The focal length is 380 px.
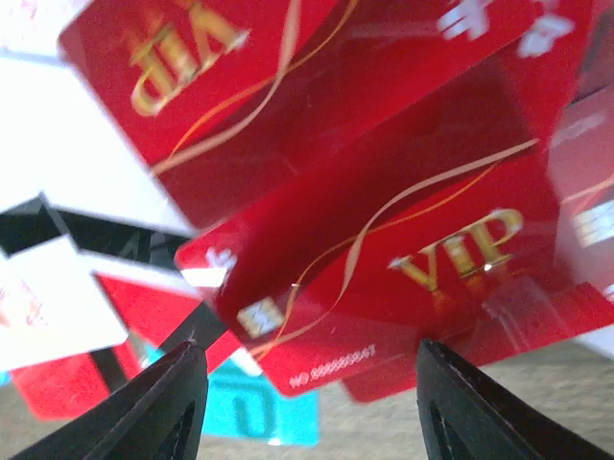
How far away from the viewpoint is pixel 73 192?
0.327 feet

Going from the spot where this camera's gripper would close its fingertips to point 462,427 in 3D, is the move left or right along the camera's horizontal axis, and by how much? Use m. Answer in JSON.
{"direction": "right", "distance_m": 0.027}

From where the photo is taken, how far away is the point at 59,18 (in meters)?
0.084

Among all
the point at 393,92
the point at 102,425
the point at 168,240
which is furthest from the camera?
the point at 168,240

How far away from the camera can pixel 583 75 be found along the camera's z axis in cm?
7.1

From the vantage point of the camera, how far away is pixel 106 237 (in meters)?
0.103

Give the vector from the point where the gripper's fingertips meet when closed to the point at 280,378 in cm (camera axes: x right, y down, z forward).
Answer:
(-0.9, 0.8, 1.2)

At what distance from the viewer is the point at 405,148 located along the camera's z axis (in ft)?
0.263

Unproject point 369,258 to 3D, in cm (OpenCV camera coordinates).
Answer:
(1.6, 0.7, 9.0)

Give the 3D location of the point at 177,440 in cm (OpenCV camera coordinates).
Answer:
(-2.7, 4.5, 8.0)

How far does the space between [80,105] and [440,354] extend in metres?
0.103

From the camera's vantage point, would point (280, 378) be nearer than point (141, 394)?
No

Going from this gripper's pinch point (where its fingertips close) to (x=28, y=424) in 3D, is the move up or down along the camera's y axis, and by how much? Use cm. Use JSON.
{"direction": "down", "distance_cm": 4.1}

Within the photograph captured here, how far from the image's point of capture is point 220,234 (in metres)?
0.094

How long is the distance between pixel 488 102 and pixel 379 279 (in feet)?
0.150

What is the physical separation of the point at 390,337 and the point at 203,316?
5.2 centimetres

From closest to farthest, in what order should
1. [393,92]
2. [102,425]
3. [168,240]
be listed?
1. [102,425]
2. [393,92]
3. [168,240]

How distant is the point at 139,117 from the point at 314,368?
0.079 m

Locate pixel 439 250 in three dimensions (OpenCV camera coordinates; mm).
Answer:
(31, 5, 87)

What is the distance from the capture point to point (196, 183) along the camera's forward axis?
0.090 metres

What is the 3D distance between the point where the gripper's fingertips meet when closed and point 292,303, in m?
0.016

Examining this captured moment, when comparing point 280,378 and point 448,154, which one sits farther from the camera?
point 280,378

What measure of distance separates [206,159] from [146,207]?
2.4cm

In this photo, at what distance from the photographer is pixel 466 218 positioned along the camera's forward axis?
8.3 centimetres

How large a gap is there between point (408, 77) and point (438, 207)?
0.094 feet

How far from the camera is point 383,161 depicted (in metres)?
0.082

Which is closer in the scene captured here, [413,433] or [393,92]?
[393,92]
